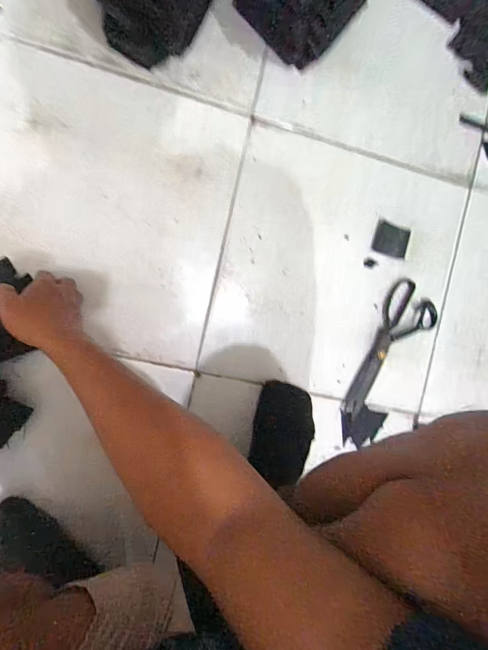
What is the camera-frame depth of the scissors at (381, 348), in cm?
52.8
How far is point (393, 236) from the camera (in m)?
0.519
